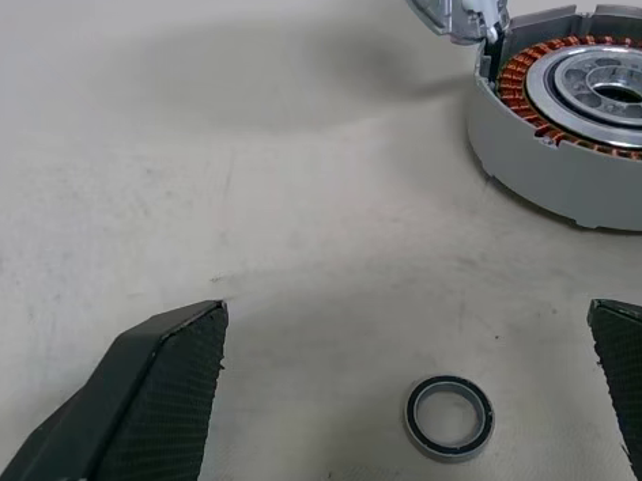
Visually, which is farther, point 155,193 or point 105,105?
point 105,105

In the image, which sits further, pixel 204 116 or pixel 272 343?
pixel 204 116

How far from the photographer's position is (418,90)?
21.0 cm

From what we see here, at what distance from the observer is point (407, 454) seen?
0.11m

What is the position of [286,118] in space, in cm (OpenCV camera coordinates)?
(-1.2, -4.5, 20.2)

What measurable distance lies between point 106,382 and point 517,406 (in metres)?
0.09

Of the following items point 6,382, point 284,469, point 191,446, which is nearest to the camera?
point 191,446

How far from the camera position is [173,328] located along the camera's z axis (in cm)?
8.1

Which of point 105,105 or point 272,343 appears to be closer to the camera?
point 272,343

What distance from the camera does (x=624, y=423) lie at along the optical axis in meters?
0.09

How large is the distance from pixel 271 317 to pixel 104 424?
80 mm

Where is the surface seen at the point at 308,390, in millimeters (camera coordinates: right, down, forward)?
(-3, 36, 126)

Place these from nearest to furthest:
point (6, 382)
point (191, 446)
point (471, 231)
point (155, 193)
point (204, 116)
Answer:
point (191, 446) → point (6, 382) → point (471, 231) → point (155, 193) → point (204, 116)

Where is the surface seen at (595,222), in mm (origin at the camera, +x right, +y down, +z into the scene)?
(78, -5, 147)

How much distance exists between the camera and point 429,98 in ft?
0.67

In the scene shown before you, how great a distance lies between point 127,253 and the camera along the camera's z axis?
0.16 metres

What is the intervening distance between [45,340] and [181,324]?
78 mm

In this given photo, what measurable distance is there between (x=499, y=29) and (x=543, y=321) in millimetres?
105

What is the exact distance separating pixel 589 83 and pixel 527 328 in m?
0.09

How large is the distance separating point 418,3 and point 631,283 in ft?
0.32

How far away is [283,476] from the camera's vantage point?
112 millimetres

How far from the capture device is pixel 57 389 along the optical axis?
13.2cm

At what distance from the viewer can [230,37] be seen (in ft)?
0.81
